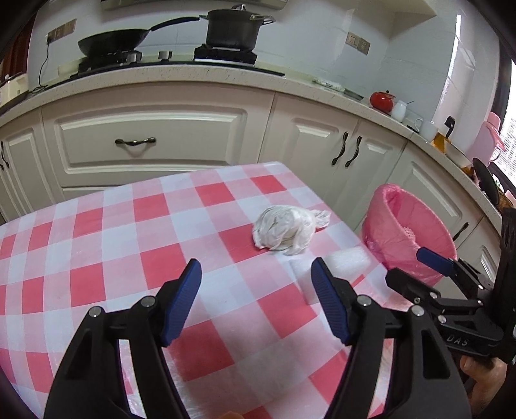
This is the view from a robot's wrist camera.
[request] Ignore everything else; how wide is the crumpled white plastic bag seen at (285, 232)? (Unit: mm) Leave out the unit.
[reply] 83
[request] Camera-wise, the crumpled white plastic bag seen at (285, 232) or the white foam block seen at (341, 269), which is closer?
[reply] white foam block
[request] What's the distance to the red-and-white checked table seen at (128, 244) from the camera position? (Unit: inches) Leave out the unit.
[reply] 9.0
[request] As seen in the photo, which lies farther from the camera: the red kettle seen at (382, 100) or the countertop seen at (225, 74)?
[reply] red kettle
